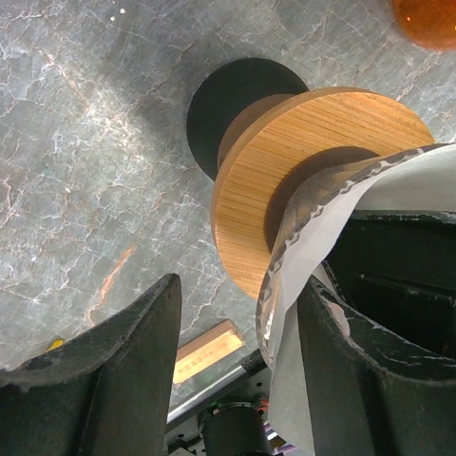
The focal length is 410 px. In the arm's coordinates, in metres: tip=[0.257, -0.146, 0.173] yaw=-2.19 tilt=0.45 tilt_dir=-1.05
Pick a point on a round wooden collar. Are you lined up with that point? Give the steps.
Round wooden collar: at (330, 118)
Where the gripper would land: (227, 252)
Gap right in the picture ≈ 0.038 m
Gap up in the picture ≈ 0.052 m
Picture right, in the arm's axes = (cos(yaw), sin(yaw)) = (cos(-2.19), sin(-2.19)) = (-0.580, -0.814)
Picture up, in the arm's axes = (-sin(yaw), cos(yaw)) = (0.814, -0.580)
Move = gap right × picture right + gap up × picture up = 0.038 × (-0.580, -0.814) + 0.052 × (0.814, -0.580) = (0.020, -0.061) m
Goal = tip + move = (0.257, -0.146) + (0.020, -0.061) = (0.277, -0.207) m
Distance to move = √(0.020² + (-0.061)²) = 0.064 m
Lined up (within 0.02 m)? 0.064 ≥ 0.02, so no
